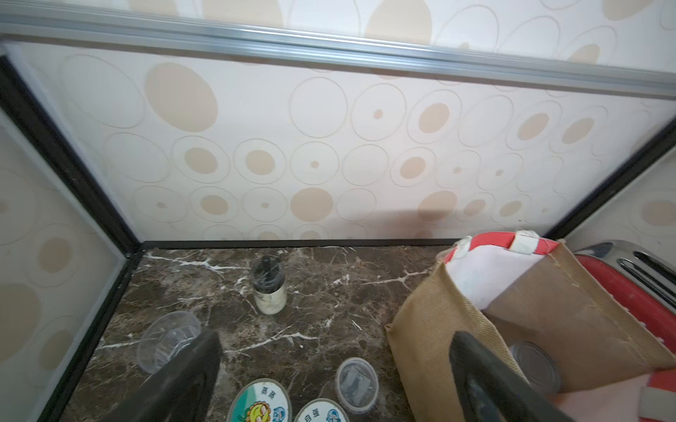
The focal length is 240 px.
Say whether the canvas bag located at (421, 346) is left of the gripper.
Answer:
No
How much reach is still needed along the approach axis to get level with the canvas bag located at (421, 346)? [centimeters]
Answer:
18
